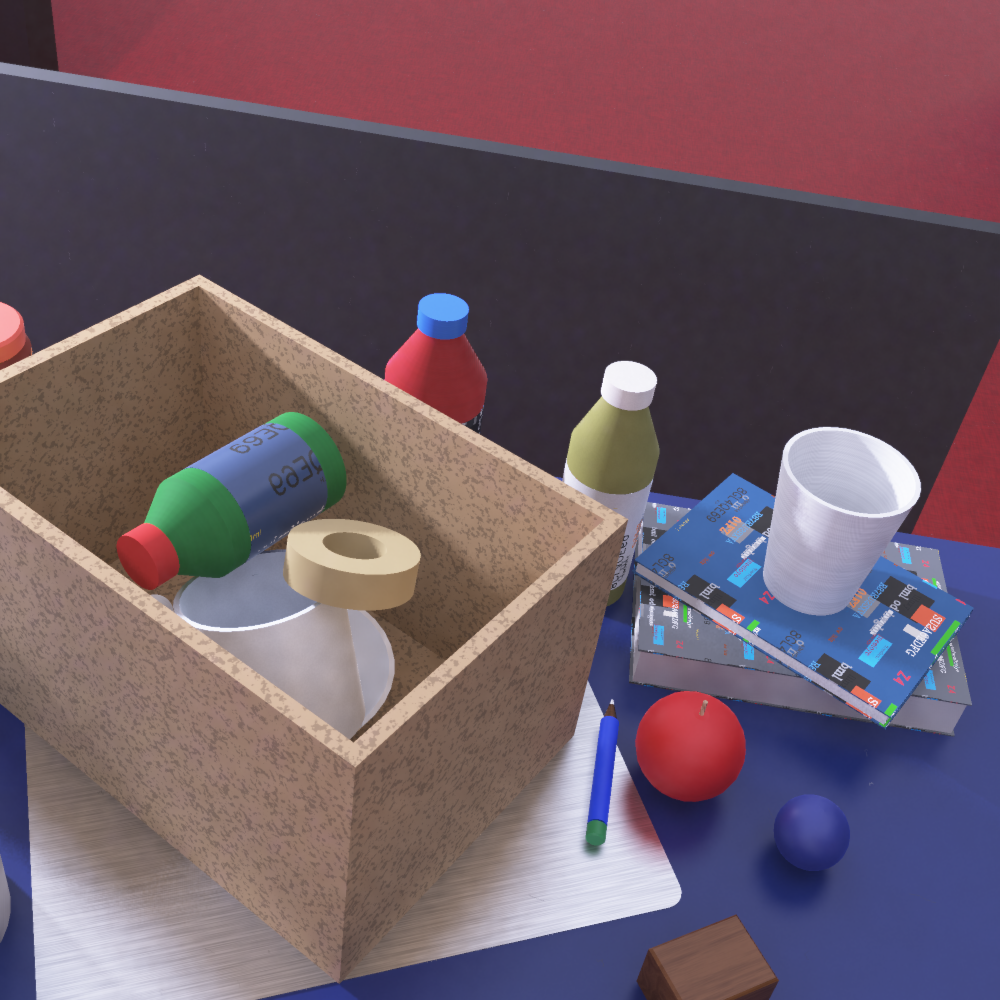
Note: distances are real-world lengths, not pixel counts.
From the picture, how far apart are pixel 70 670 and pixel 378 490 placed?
19.5 centimetres

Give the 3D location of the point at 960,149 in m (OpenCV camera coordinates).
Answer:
(1.077, -0.820, 2.994)

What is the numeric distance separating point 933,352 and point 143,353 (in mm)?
707

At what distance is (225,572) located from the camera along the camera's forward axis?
0.642 m

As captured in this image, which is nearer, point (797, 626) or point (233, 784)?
point (233, 784)

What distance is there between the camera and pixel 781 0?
3.612m

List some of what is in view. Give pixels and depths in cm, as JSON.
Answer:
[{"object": "bottle", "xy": [235, 502], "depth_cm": 63.0}, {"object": "book", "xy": [819, 649], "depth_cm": 75.9}]

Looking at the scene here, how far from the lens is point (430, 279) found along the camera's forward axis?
1.130 m

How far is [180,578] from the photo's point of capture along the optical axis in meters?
0.792

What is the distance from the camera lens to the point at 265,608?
0.686 m

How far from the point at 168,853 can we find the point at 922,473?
823 mm

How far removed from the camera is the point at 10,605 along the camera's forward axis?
2.074ft

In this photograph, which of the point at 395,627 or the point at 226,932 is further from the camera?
the point at 395,627

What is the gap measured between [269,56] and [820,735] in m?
2.549

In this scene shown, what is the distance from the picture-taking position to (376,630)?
0.739m

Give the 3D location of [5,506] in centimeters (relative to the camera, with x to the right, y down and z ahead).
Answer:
(-22.5, 0.3, 58.4)

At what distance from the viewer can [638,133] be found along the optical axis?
285.0 cm

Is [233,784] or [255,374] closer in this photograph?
[233,784]
